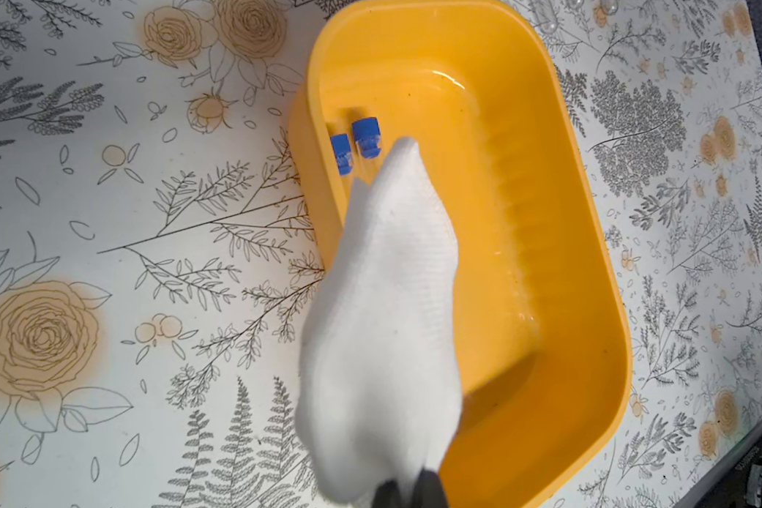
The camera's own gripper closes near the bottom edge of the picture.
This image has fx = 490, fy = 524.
- would 10 centimetres of forward travel leave the gripper short of the yellow tray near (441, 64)
Answer in JSON.
- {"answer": true}
- sideways + vertical offset from gripper axis to the yellow tray
Give it in centimeters. Answer in JSON. Positive means right and down.
- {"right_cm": 2.6, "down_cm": -2.3}
